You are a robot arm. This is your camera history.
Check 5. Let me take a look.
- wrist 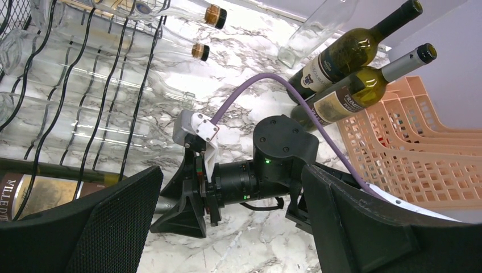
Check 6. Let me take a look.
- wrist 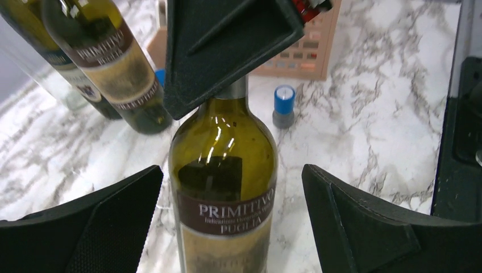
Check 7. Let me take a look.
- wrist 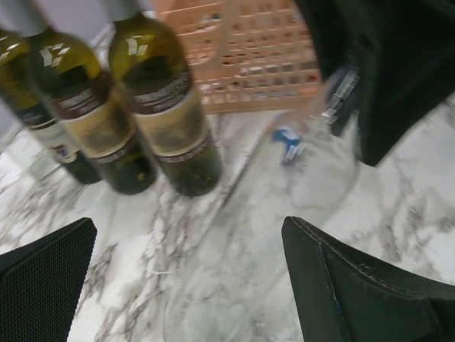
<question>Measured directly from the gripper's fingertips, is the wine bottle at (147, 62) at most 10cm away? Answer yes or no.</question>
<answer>No.</answer>
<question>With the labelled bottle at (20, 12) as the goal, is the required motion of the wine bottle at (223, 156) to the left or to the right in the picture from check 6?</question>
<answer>left</answer>
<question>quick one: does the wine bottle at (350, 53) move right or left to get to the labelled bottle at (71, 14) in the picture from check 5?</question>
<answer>left</answer>
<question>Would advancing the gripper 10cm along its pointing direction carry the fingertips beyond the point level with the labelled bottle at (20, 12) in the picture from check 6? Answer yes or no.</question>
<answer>No.</answer>
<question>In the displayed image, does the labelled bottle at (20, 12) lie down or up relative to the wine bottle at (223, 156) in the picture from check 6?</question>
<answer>up</answer>
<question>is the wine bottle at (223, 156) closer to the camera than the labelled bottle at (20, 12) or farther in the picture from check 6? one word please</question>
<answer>closer</answer>
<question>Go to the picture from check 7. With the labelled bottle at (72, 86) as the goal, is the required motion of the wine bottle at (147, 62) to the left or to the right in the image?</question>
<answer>left</answer>
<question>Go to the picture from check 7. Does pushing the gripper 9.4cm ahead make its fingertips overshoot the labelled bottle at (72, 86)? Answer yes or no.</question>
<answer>No.</answer>
